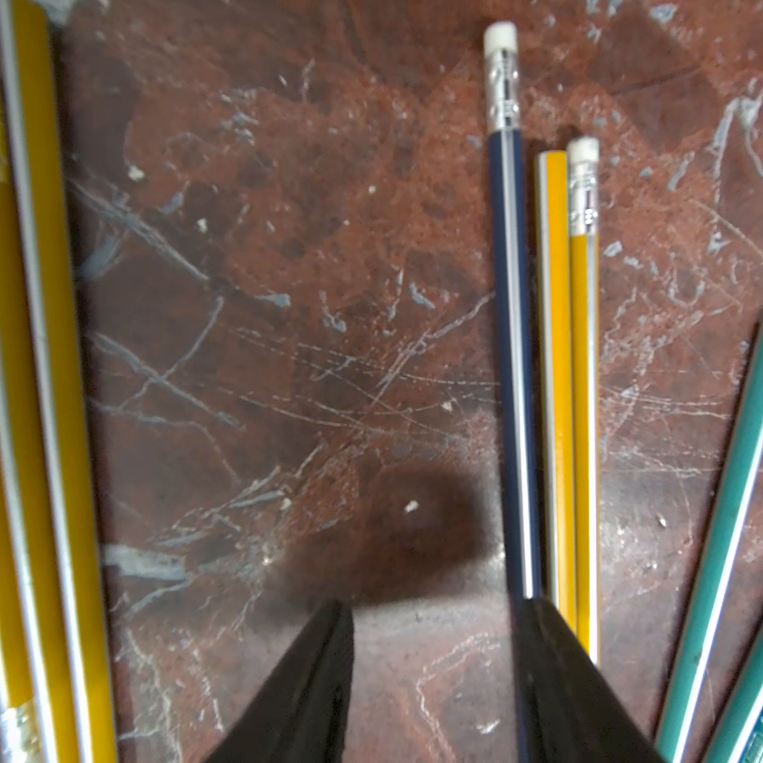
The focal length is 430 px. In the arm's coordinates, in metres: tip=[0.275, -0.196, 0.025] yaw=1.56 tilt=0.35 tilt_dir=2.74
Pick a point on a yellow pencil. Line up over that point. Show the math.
Yellow pencil: at (549, 165)
Where the gripper would land: (427, 578)
Gap right in the picture ≈ 0.026 m
Gap up in the picture ≈ 0.093 m
Picture right, in the arm's axes = (cos(yaw), sin(yaw)) = (cos(1.56), sin(1.56)) = (0.011, 1.000)
Picture up, in the arm's axes = (-sin(yaw), cos(yaw)) = (-1.000, 0.011)
Move = gap right × picture right + gap up × picture up = 0.026 × (0.011, 1.000) + 0.093 × (-1.000, 0.011) = (-0.093, 0.027) m
Goal = tip + move = (0.275, -0.196) + (-0.093, 0.027) = (0.182, -0.169) m
Length of the move = √((-0.093)² + 0.027²) = 0.097 m
Lined up to begin with (within 0.02 m)? 0.097 ≥ 0.02, so no
